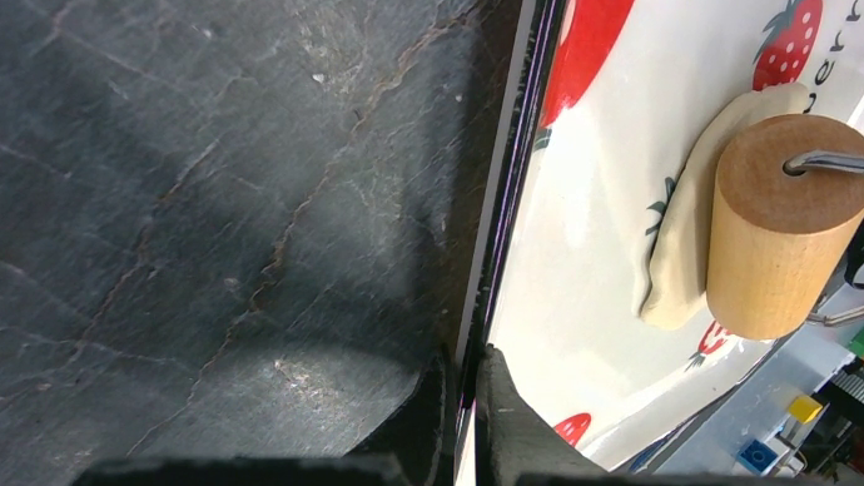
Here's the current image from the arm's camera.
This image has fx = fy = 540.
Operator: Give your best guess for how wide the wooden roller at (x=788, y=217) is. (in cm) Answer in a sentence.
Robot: The wooden roller at (x=788, y=217) is approximately 4.3 cm in width.
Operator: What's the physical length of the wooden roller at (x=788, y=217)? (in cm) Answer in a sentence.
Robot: Measured end to end, the wooden roller at (x=788, y=217) is approximately 8.0 cm.
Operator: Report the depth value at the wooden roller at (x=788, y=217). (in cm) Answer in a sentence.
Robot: Looking through the camera, the wooden roller at (x=788, y=217) is about 15.5 cm away.
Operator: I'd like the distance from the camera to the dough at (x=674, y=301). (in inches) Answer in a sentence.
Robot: The range from the camera to the dough at (x=674, y=301) is 8.4 in.
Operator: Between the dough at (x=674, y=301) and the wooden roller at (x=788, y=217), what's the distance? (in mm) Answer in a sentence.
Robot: The straight-line distance between the dough at (x=674, y=301) and the wooden roller at (x=788, y=217) is 65 mm.
